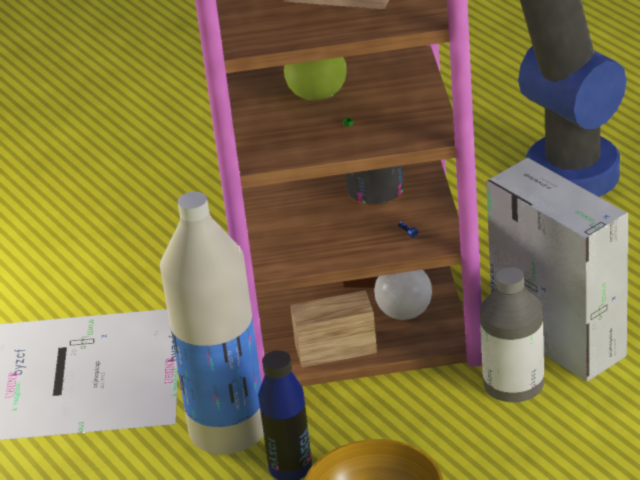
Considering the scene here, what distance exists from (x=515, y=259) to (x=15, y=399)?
1.955 feet

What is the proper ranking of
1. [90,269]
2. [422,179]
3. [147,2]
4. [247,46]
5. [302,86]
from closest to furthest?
[247,46] < [302,86] < [422,179] < [90,269] < [147,2]

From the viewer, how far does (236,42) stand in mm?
1919

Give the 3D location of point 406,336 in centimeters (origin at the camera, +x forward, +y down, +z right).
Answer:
(218.6, 11.2, 10.0)

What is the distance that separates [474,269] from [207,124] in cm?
66.2

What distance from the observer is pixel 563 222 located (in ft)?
6.641

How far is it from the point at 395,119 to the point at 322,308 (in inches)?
9.69

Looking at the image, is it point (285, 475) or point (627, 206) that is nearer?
point (285, 475)

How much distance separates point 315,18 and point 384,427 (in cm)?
46.3

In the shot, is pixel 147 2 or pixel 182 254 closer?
pixel 182 254

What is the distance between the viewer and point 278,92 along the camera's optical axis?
2.103 m

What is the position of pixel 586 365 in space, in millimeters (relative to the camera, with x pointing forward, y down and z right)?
(2103, 140, 296)

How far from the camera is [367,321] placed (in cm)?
213.8

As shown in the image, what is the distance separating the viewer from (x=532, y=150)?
243.4 cm

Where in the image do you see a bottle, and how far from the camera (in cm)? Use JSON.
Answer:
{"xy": [284, 419], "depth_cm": 197.7}

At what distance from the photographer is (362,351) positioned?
2.161 m

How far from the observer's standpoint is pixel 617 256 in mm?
2050

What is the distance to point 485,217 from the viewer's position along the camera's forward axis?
7.825 ft
